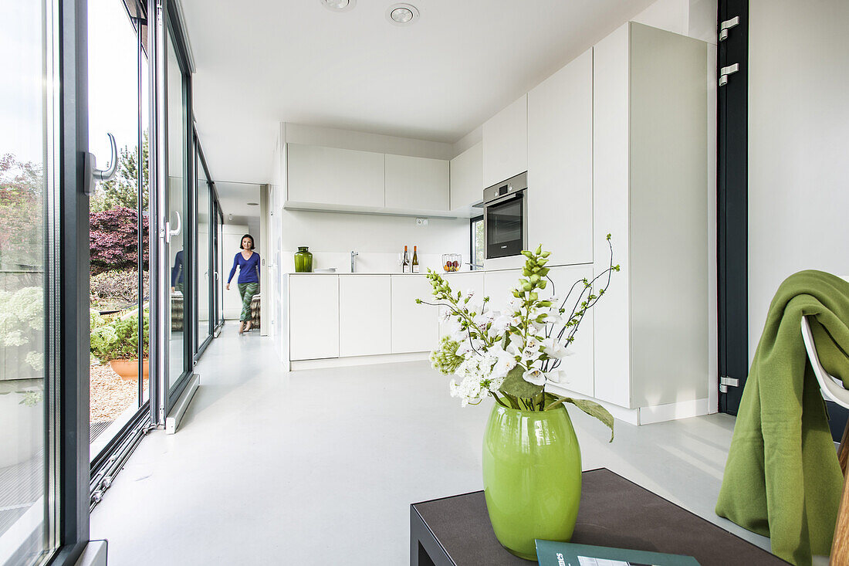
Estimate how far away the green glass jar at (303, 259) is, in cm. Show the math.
Edge pixels: (303, 246), (303, 272)
Physical size ≈ 25.5 cm
Apparent size = 272 - 246 = 26 px
Focal length ≈ 440 px
Depth = focal length × physical size / apparent size = 440 × 25.5 / 26 = 431.5 cm
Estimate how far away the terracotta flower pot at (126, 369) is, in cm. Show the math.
Edge pixels: (110, 365), (149, 365)
Physical size ≈ 20.7 cm
Apparent size = 149 - 110 = 39 px
Depth = focal length × physical size / apparent size = 440 × 20.7 / 39 = 233.5 cm
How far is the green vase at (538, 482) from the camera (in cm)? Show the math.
Edge pixels: (533, 411), (533, 561)
Physical size ≈ 23.0 cm
Apparent size = 561 - 411 = 150 px
Depth = focal length × physical size / apparent size = 440 × 23.0 / 150 = 67.5 cm
